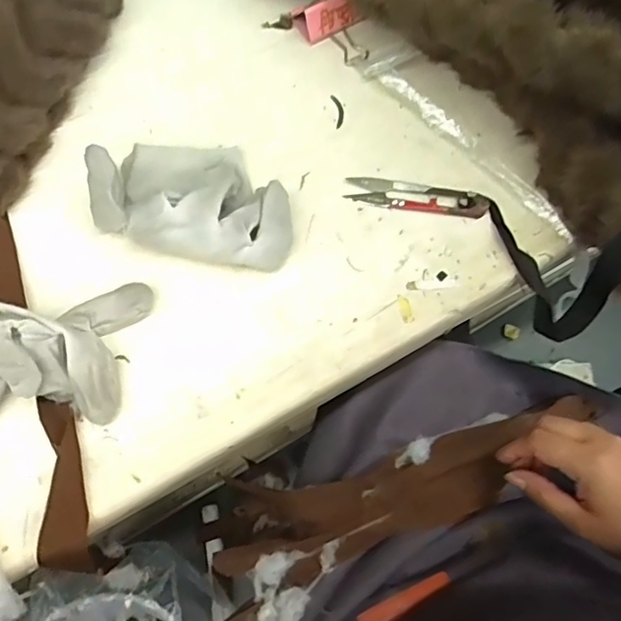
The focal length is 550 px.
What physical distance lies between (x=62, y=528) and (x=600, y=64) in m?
0.413

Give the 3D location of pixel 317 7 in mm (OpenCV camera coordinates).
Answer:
(6, -234, 421)

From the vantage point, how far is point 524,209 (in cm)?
38.9

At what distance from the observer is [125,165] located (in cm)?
39.3

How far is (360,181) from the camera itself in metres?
0.397

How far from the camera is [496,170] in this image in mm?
394

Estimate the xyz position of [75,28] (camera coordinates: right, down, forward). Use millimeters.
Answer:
(-169, -204, 395)

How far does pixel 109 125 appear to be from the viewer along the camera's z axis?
16.33 inches

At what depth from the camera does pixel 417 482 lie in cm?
41.2

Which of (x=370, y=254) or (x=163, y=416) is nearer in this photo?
(x=163, y=416)

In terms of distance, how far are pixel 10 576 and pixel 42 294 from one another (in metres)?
0.172

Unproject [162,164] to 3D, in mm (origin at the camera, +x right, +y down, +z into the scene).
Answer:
(-105, -103, 387)

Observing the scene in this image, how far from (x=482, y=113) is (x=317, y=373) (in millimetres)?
237

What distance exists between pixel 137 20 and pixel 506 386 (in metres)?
0.464

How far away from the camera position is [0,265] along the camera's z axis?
370 millimetres

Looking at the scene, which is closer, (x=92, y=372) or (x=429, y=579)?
(x=92, y=372)

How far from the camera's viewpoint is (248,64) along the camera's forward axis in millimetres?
430

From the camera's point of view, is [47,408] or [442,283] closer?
[47,408]

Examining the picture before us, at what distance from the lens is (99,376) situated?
33.3 cm

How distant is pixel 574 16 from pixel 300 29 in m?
0.206

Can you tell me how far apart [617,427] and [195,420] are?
46.9 cm
